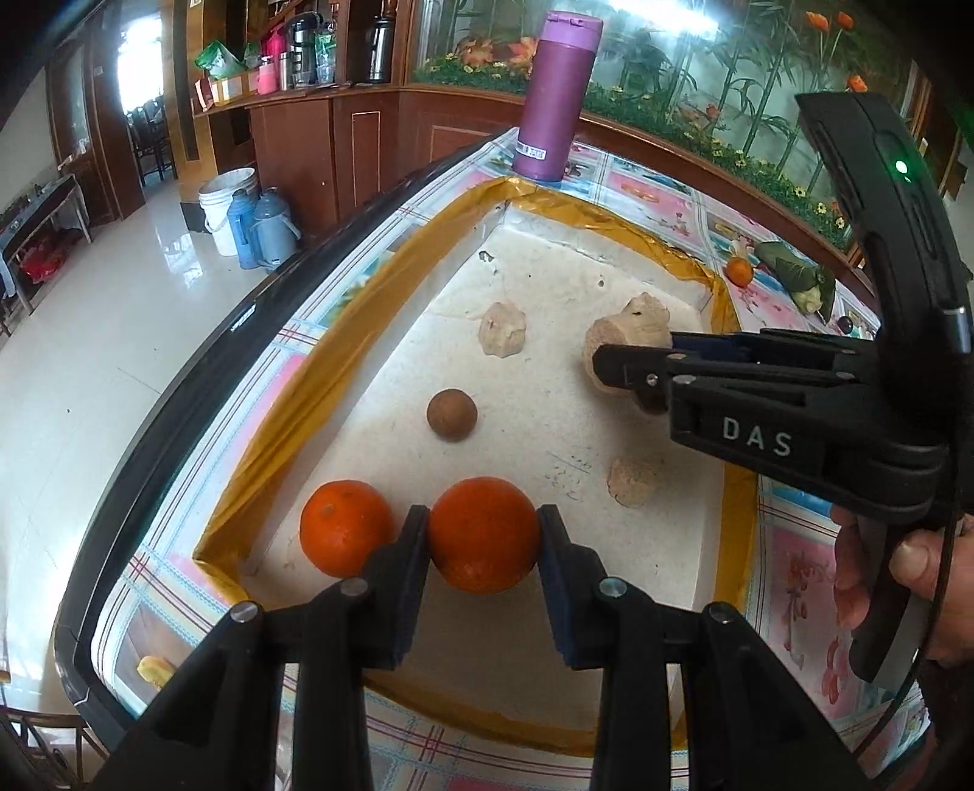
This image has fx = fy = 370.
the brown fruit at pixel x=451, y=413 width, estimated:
0.022 meters
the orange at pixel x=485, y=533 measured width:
0.032 meters
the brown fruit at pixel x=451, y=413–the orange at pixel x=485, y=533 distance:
0.064 meters
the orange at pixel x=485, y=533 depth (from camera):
0.098 meters
